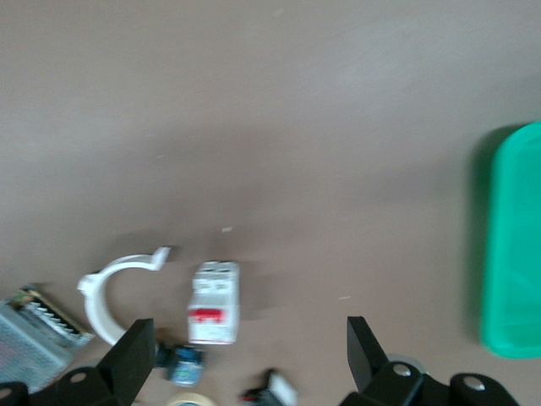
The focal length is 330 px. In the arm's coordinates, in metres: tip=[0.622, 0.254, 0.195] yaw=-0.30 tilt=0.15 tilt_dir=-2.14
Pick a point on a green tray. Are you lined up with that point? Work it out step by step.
Green tray: at (511, 285)
Where the gripper would land: (268, 211)
Gap right in the picture ≈ 0.280 m
Gap up in the picture ≈ -0.088 m
Picture right, in the arm's axes = (cos(yaw), sin(yaw)) = (cos(-0.30), sin(-0.30)) = (0.955, -0.296)
Picture up, in the arm's axes = (-sin(yaw), cos(yaw)) = (0.296, 0.955)
Move = gap right × picture right + gap up × picture up = 0.280 × (0.955, -0.296) + (-0.088) × (0.296, 0.955) = (0.241, -0.167) m
Goal = tip + move = (0.622, 0.254) + (0.241, -0.167) = (0.863, 0.087) m
Length of the move = √(0.241² + (-0.167)²) = 0.293 m
Lined up (within 0.02 m)? 0.293 ≥ 0.02, so no
